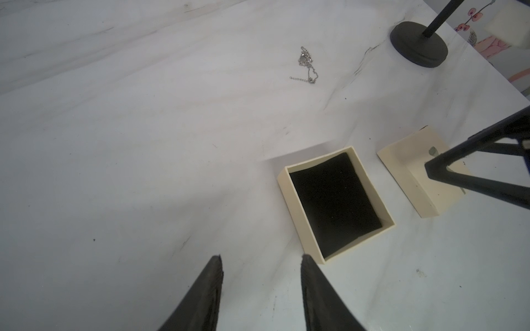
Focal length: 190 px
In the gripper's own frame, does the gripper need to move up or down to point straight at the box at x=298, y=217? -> Down.
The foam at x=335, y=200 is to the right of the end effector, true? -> Yes.
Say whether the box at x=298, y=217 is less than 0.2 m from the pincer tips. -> Yes.
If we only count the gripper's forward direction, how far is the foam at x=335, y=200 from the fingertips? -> Roughly 0.094 m.
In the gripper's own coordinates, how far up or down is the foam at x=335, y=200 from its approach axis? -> 0.034 m down.
